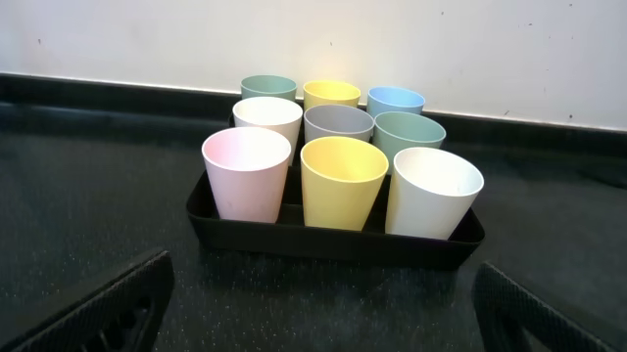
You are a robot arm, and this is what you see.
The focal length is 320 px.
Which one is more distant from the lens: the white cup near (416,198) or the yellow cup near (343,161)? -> yellow cup
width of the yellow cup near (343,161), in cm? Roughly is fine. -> 7
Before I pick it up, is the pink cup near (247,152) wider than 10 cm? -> no
